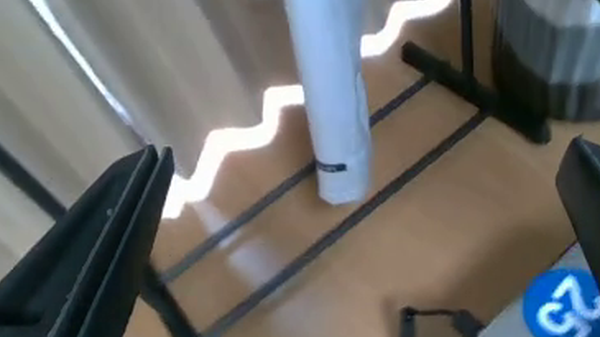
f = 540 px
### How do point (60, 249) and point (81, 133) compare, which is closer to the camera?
Point (60, 249)

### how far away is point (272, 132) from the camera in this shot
Approx. 119.4 cm

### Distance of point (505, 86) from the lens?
Approx. 103.2 cm

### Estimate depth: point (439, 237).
Approx. 94.2 cm

